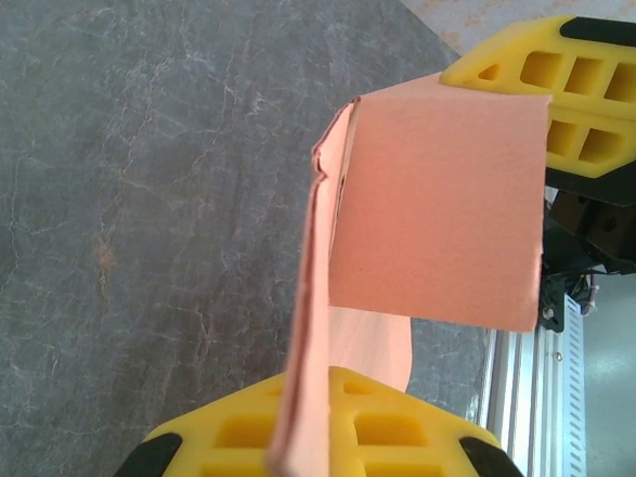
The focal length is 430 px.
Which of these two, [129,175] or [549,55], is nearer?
[549,55]

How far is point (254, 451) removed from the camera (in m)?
0.061

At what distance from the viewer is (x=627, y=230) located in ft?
0.528

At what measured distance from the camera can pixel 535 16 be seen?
0.632 meters

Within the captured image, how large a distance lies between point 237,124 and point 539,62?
29.6cm

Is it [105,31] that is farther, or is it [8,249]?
[105,31]

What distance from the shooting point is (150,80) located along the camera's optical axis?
355mm

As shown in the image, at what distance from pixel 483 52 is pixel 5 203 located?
0.287m

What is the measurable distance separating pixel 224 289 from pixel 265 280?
3.6 centimetres

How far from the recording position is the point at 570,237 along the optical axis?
1.677 ft

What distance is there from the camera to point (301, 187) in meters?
0.399

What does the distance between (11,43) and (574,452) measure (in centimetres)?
64.7

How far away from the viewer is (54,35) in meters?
0.325

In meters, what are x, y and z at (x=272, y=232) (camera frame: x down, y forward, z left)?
(-0.005, 0.364, 0.039)

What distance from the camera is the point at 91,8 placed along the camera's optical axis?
0.351 meters

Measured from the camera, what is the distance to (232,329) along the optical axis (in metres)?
0.316

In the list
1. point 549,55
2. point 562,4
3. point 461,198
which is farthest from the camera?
point 562,4

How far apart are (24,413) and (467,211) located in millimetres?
261

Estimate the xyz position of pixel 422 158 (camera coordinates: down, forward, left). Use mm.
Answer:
(-20, 109, -27)

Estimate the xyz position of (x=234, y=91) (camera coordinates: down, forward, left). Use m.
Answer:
(-0.139, 0.399, 0.079)

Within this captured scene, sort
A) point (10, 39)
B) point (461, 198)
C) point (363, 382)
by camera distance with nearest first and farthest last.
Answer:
point (363, 382) → point (461, 198) → point (10, 39)

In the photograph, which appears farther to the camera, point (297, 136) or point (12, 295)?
point (297, 136)
